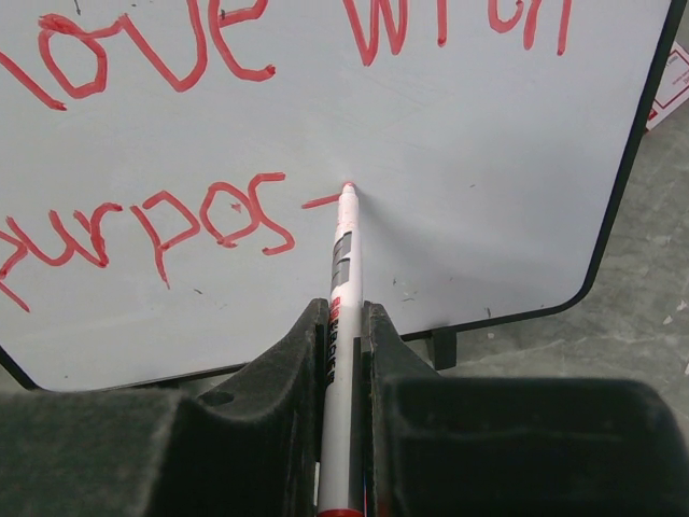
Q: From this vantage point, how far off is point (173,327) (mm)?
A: roughly 230 mm
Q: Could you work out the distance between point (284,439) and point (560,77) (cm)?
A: roughly 16.5 cm
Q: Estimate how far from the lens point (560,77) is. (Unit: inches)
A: roughly 6.7 in
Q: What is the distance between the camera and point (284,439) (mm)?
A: roughly 70 mm
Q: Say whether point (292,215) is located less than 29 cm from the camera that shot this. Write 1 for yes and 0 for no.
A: 1
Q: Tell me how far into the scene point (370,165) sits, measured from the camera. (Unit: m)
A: roughly 0.186 m
